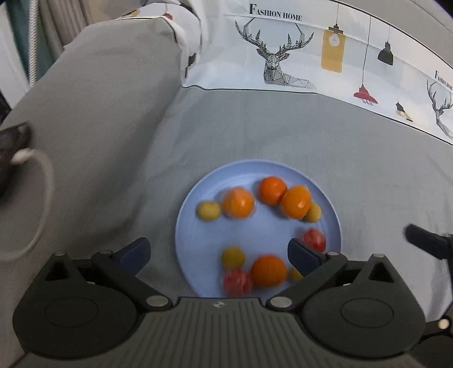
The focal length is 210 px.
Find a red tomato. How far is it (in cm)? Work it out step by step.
Position in the image: (237, 282)
Edges: (222, 285), (252, 280)
Span in the image = sqrt((252 - 222)^2 + (285 - 280)^2) = 30 px
Actual span: about 3.0 cm
Depth = focal length * actual span / span in the image = 210 * 3.0 / 30 = 21.0 cm
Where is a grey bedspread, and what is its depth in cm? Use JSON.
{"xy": [283, 136], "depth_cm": 33.4}
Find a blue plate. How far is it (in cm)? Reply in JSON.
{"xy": [198, 226], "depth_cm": 24.2}
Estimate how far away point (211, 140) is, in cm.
32.8
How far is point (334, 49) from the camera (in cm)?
38.3
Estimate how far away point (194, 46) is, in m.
0.383
